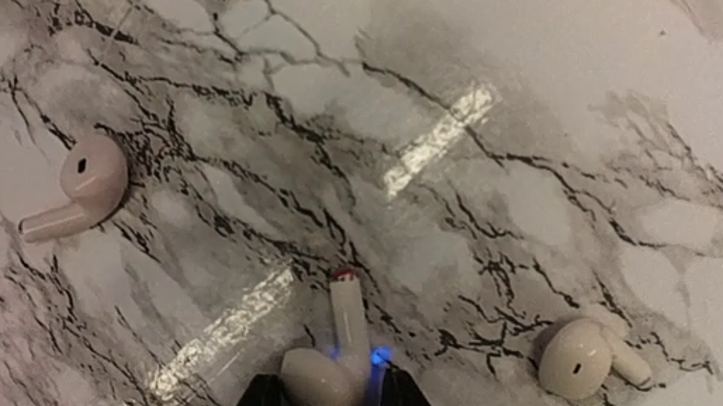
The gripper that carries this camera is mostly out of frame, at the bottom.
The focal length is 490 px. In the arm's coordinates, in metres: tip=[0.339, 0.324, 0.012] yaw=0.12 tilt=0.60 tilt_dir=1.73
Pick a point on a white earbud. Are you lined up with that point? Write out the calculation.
White earbud: pixel (93, 173)
Going straight down, the gripper lands at: (332, 395)
Offset right in the image ≈ -0.048 m
Offset up in the image ≈ 0.047 m
Image right, in the arm's axes = (cos(yaw), sin(yaw)) = (cos(0.12), sin(0.12)) = (0.993, 0.120)
Image up, in the arm's axes = (-sin(yaw), cos(yaw)) = (-0.120, 0.993)
Move = offset right * image right + offset up * image up = -0.048 * (0.993, 0.120) + 0.047 * (-0.120, 0.993) = (-0.053, 0.041) m
Goal = tip + move = (0.339, 0.324) + (-0.053, 0.041) = (0.286, 0.365) m
Distance to move = sqrt((-0.053)^2 + 0.041^2) = 0.067 m
Lined up (within 0.02 m)? 0.067 >= 0.02, so no
